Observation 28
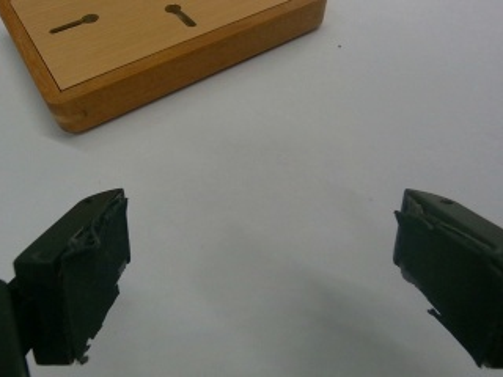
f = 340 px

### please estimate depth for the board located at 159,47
174 millimetres.

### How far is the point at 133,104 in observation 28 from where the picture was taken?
174 millimetres.

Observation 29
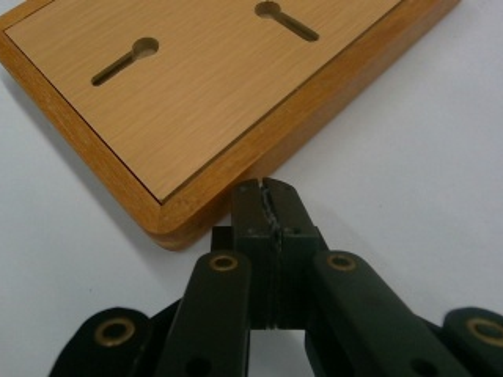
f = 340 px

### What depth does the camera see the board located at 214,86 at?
121 millimetres.

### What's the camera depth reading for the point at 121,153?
110 millimetres.

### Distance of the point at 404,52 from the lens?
144 millimetres.

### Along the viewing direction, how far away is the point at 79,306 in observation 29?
105 millimetres.

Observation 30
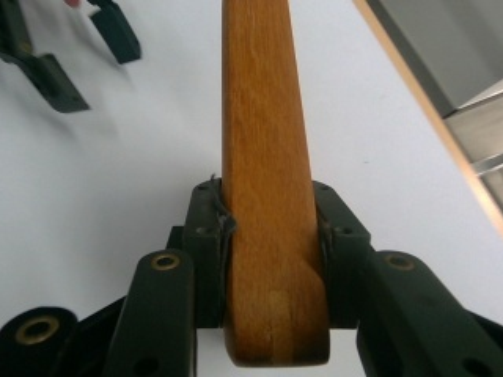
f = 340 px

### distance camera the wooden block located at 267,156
93 millimetres.

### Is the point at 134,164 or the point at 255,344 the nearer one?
The point at 255,344.

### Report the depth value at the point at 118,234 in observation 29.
115 millimetres.

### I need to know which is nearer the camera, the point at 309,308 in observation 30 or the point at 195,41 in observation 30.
The point at 309,308 in observation 30.

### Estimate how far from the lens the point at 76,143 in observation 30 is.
228 millimetres.

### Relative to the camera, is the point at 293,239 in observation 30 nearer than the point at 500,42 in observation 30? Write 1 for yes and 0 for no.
1

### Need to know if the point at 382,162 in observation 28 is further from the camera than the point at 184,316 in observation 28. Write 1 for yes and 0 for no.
1

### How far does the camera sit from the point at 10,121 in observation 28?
173 millimetres.

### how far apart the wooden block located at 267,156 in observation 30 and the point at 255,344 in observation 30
47 millimetres.

